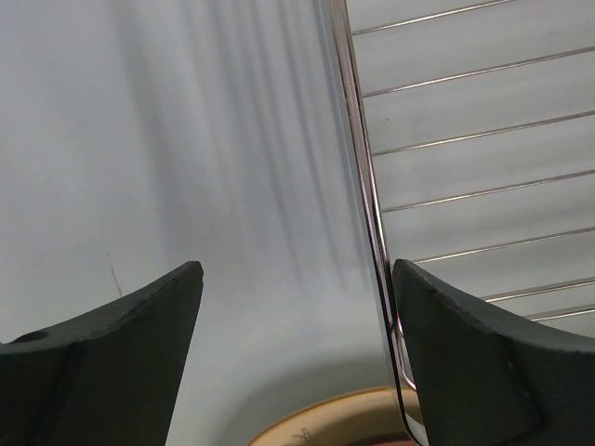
Which side of the frame, right or left, is free of the dish rack near (469,99)?
Left
Which half of the frame is the worse place to drop a tool that must not touch the part of the dish rack near (469,99), left or right?
Right
